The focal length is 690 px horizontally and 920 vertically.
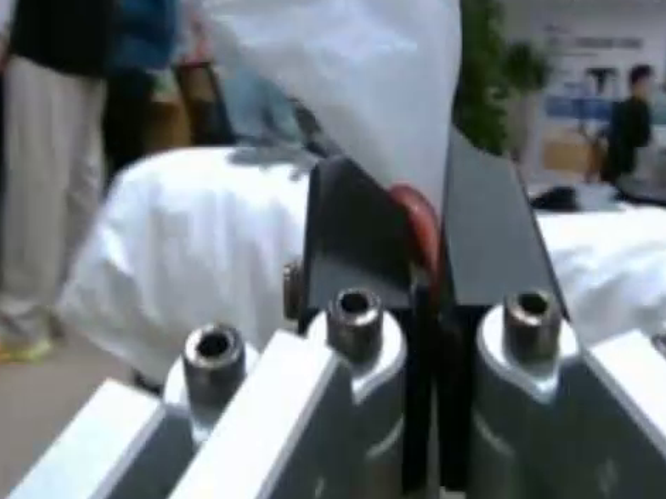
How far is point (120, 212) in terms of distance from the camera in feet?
3.027

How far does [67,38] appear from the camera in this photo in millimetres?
1979

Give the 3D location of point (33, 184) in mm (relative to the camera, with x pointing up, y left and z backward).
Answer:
(144, 874, -2026)

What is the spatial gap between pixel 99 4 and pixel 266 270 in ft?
4.929

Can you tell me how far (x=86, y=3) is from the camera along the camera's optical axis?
6.551 ft

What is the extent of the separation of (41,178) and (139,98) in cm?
62.2

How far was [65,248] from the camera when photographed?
7.184ft

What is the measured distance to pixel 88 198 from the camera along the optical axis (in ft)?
7.340

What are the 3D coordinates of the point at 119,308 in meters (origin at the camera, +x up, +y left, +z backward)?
(-0.055, 0.269, -0.886)

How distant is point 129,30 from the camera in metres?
2.570

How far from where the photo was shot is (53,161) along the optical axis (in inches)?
80.31

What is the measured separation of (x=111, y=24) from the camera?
209.9 centimetres

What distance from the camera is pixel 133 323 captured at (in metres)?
0.879

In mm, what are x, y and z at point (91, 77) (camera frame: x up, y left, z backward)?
(393, 734, -2082)
